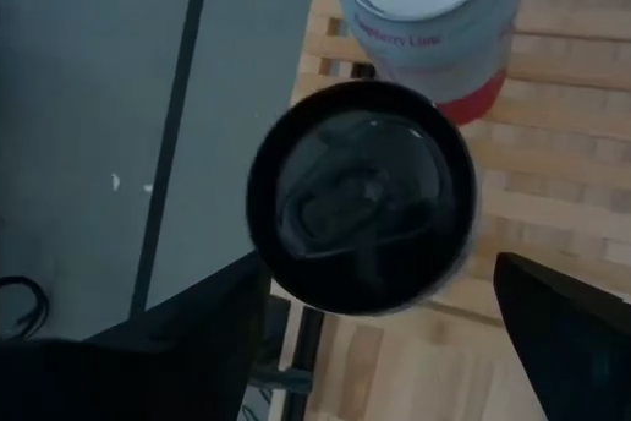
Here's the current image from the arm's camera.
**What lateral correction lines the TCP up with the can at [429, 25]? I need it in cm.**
1.3cm to the right to line up with the can at [429, 25].

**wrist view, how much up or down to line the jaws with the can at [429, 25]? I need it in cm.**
I'd say 6.6cm up.

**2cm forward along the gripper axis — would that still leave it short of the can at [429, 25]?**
yes

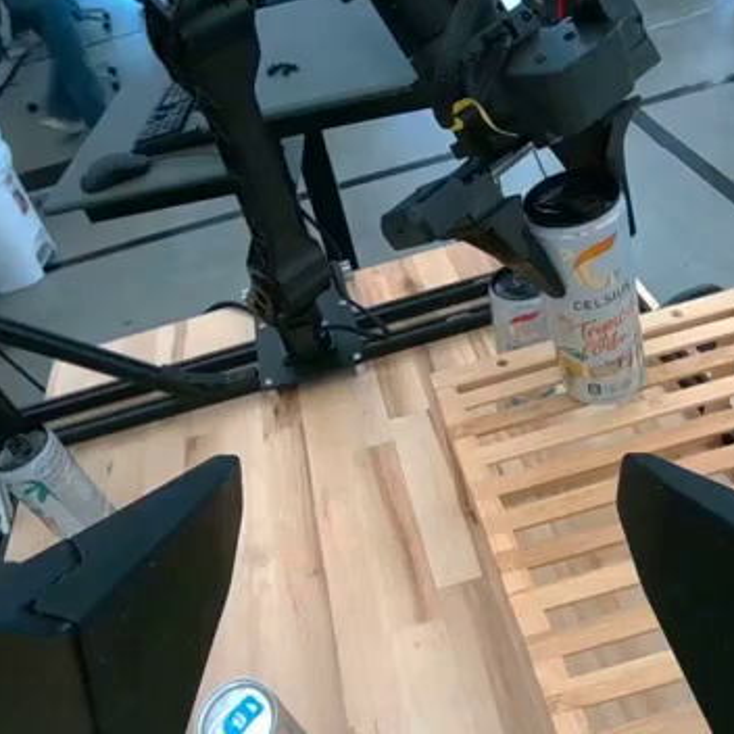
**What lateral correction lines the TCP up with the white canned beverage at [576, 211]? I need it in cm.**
10.4cm to the right to line up with the white canned beverage at [576, 211].

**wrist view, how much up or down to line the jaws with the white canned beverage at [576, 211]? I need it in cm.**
I'd say 0.3cm up.

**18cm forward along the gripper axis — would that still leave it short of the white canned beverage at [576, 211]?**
yes

